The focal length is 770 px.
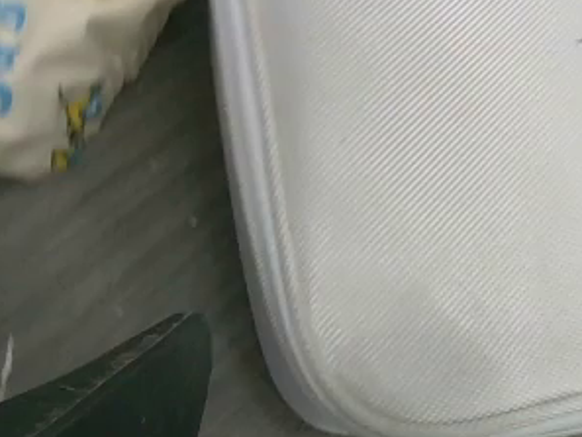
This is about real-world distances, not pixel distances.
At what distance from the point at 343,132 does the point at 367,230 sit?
0.094 ft

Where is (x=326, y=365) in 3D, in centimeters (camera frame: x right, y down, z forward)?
(0.9, 3.6, 18.7)

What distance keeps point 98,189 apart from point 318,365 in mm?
146

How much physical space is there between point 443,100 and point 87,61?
114 millimetres

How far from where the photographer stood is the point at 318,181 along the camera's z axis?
20.6 centimetres

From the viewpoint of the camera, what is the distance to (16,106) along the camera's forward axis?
0.794 ft

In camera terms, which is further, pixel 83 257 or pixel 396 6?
pixel 83 257

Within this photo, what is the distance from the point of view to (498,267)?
203 mm

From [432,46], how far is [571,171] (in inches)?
2.17

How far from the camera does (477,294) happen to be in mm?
200

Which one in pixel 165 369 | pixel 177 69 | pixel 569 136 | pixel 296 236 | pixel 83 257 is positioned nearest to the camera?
pixel 165 369

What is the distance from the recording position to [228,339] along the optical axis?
291 mm

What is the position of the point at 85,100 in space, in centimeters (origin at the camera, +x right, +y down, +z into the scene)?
(-6.7, -3.9, 27.1)

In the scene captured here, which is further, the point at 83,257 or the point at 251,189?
the point at 83,257

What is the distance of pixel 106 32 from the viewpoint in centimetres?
25.3

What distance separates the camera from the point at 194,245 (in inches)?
11.81

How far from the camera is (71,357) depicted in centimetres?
28.4

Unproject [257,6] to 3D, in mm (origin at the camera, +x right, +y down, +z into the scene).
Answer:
(-9, -60, 223)

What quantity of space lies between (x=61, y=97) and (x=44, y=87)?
11mm

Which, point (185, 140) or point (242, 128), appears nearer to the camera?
point (242, 128)

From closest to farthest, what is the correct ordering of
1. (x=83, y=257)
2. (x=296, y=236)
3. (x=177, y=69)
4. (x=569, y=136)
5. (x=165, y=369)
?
(x=165, y=369) → (x=296, y=236) → (x=569, y=136) → (x=83, y=257) → (x=177, y=69)

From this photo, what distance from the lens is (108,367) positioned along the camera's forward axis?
4.63 inches

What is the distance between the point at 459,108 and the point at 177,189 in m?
0.128
